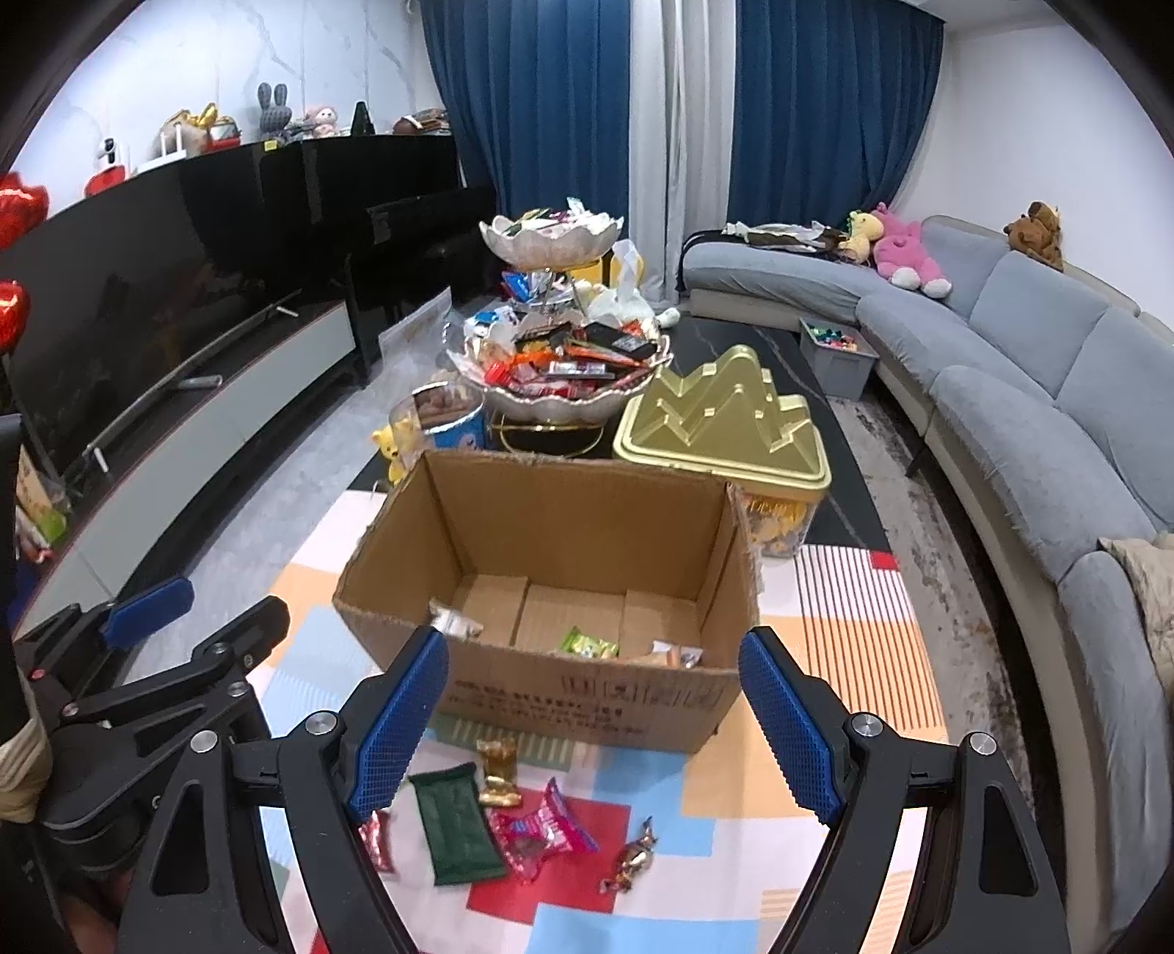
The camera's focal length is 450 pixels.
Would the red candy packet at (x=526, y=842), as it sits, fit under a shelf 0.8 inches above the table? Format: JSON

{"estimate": false}

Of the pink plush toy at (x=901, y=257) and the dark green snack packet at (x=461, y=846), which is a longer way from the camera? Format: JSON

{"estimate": "pink plush toy"}

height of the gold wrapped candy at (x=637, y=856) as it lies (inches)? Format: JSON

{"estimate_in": 0.8}

